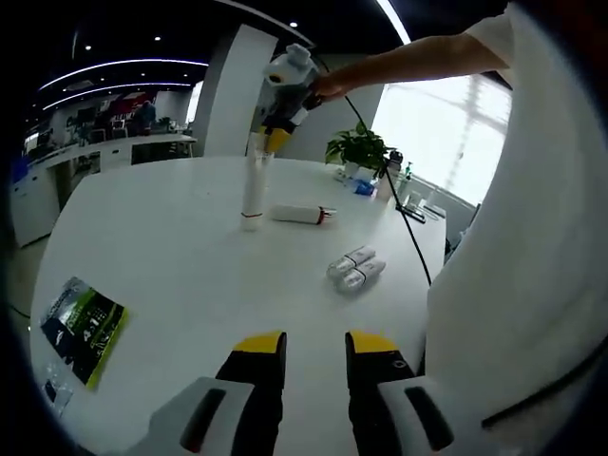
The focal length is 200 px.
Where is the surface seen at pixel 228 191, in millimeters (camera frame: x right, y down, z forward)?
(-244, -143, 533)

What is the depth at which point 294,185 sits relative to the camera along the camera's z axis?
749 mm

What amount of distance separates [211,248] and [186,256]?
0.155 ft

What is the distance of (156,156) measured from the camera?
6.920 ft

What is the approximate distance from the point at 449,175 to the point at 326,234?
224.7 cm

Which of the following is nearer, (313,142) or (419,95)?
(419,95)

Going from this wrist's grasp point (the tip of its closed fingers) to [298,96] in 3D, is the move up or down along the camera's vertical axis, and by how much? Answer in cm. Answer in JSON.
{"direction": "up", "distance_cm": 29.3}

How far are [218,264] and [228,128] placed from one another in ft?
8.833

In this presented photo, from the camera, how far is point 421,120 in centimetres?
185.8

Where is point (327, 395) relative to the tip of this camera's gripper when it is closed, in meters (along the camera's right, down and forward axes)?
(0.017, 0.099, 0.027)

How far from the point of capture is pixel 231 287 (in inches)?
9.64

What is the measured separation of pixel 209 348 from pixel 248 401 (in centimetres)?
15.1

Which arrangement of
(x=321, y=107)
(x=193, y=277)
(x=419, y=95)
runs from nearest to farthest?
(x=193, y=277), (x=419, y=95), (x=321, y=107)

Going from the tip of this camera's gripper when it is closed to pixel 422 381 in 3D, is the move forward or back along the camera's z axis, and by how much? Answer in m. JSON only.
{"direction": "back", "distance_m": 0.073}

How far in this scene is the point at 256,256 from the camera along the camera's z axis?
12.47 inches

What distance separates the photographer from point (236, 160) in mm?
957

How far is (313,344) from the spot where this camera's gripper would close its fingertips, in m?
0.103

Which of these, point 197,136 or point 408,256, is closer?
point 408,256

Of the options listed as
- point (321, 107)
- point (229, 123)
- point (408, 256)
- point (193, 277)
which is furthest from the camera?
point (321, 107)

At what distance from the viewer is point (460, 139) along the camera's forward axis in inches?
65.00

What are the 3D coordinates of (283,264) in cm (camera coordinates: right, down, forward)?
(-4.7, 3.8, 31.7)

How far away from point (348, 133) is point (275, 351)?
51.89 inches

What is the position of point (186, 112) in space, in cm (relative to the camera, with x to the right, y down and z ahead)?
(-385.2, -391.6, 428.3)

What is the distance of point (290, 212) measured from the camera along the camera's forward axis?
0.445 metres

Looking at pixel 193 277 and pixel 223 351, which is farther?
pixel 193 277

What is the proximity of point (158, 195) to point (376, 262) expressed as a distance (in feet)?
1.813

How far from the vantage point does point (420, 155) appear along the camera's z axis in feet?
6.591
